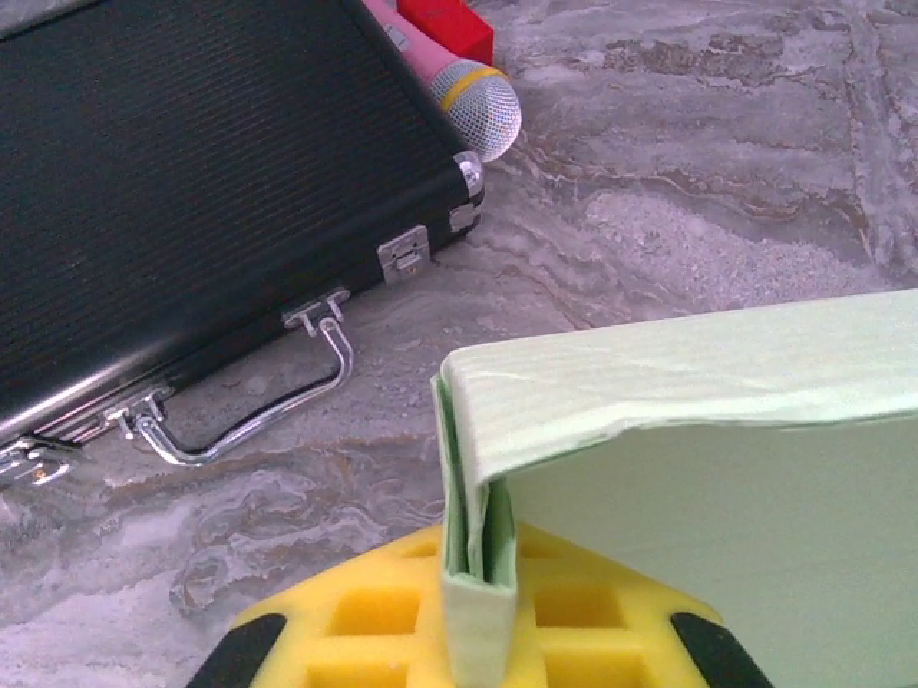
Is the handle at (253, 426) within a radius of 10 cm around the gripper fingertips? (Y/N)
N
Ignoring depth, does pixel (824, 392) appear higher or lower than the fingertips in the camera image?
In the camera image, pixel (824, 392) appears higher than the fingertips.
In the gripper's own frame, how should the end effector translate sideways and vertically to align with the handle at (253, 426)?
The gripper should go 10.9 cm left and 8.6 cm down.
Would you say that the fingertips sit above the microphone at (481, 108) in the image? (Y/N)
N.
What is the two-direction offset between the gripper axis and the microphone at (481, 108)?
Shift 0.4 cm right and 5.7 cm up.
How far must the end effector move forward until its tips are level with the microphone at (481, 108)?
Something like 25.2 cm.
